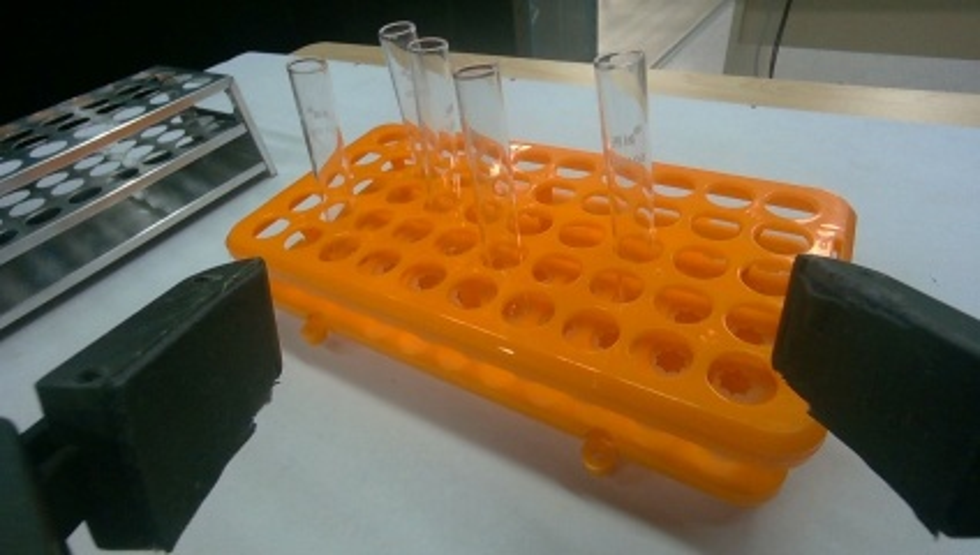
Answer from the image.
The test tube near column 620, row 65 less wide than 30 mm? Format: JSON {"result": true}
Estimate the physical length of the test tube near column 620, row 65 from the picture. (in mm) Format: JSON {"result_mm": 72}
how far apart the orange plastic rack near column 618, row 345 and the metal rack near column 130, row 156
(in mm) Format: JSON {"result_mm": 328}
